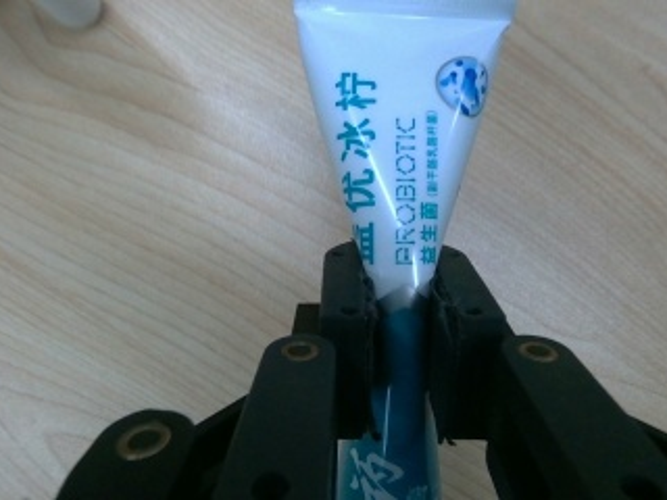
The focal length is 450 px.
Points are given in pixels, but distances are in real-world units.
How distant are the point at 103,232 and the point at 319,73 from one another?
12.1cm

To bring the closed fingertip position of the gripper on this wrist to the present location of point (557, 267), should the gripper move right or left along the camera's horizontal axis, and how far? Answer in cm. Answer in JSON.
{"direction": "right", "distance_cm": 6.5}

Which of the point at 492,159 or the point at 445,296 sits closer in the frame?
the point at 445,296

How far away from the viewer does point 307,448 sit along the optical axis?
5.1 cm

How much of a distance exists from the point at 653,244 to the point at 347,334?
13.7 cm

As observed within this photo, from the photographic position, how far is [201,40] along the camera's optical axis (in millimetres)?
168

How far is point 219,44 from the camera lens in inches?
6.58

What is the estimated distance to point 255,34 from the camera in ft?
0.546

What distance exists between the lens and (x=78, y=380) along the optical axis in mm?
162

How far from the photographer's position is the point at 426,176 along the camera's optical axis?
0.079 metres

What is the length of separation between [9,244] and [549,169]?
196mm

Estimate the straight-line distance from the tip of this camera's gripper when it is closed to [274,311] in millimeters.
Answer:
61

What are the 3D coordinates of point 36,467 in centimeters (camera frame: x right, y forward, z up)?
(-10.3, 16.1, -7.6)

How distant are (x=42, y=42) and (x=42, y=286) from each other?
9.0 cm

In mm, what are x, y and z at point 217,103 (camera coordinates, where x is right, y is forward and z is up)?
(-42, 166, 53)

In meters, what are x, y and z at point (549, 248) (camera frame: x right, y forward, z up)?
(0.076, 0.156, 0.000)

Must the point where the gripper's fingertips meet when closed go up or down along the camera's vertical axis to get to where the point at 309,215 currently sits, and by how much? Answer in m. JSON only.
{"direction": "up", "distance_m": 0.019}

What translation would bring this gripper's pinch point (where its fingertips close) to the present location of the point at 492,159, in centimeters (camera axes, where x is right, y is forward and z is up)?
(4.4, 4.7, 3.9)

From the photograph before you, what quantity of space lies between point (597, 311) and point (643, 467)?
12.3 centimetres

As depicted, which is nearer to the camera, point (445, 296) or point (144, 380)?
point (445, 296)

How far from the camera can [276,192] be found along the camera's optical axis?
163mm

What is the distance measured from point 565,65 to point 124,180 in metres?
0.165

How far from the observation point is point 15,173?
0.168 m

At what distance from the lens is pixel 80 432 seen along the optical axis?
161 millimetres

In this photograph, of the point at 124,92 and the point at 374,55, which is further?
the point at 124,92
